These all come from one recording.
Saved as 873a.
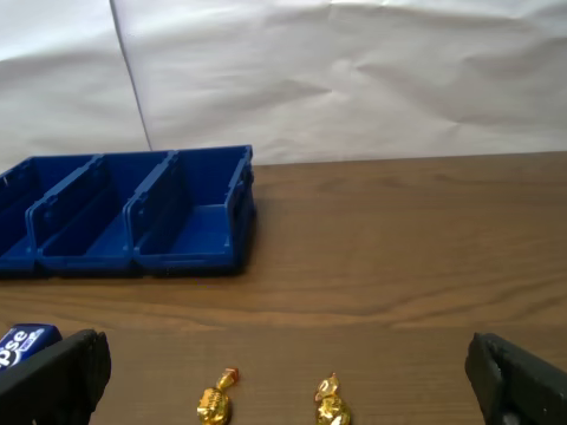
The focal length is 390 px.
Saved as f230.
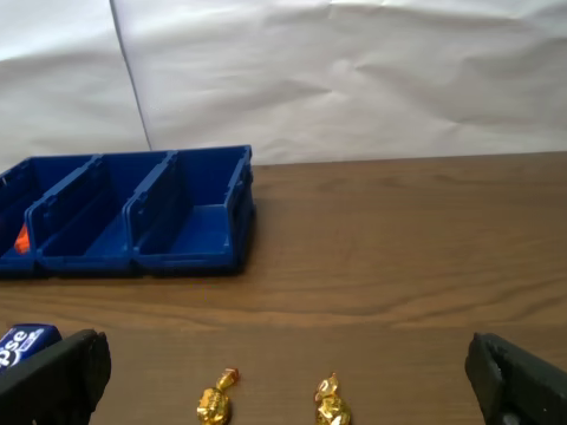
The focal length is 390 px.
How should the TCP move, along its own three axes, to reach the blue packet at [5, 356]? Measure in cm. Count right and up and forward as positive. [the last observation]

[-21.3, -15.0, +12.2]

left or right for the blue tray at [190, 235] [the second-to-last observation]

left

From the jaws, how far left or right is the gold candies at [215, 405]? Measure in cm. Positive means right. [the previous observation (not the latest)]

-5.3

